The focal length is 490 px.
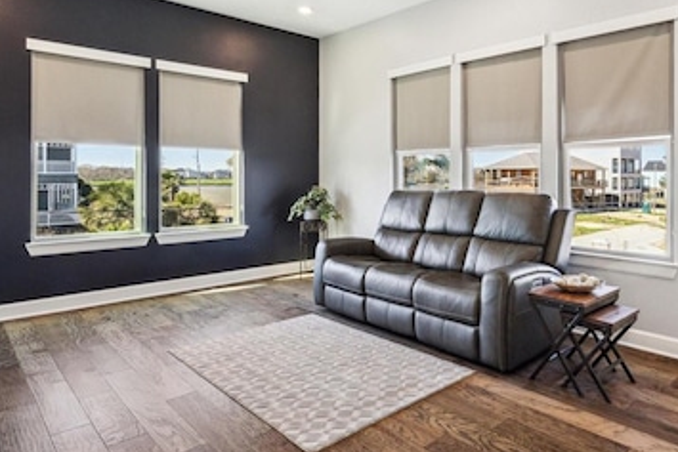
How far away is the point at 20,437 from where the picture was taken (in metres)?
2.78

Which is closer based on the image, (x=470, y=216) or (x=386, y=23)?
(x=470, y=216)

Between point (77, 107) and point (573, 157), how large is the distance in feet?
14.9

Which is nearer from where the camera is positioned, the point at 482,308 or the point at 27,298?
the point at 482,308

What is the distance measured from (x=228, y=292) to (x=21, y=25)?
10.1 feet

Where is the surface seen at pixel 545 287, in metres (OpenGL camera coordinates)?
(1.36, -0.39, -3.06)

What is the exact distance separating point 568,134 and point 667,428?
7.32 ft

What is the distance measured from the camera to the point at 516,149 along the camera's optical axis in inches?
163

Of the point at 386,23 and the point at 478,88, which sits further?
the point at 386,23

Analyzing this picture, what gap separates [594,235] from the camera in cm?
361

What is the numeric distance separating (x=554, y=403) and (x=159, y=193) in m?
4.33

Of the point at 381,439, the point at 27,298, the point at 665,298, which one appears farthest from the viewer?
the point at 27,298

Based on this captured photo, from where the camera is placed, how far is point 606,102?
333cm

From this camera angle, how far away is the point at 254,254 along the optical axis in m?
6.15

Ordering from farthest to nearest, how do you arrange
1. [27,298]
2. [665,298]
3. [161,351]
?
1. [27,298]
2. [161,351]
3. [665,298]

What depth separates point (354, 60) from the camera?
5824 millimetres

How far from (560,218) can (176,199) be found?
157 inches

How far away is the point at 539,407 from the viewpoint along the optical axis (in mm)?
2604

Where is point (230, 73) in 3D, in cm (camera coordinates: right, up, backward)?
(-118, 177, -570)

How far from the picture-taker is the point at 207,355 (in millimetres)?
3718

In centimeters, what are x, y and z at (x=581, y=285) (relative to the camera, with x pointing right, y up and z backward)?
(150, -36, -284)

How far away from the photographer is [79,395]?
3221mm

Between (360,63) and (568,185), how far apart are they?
3.04m
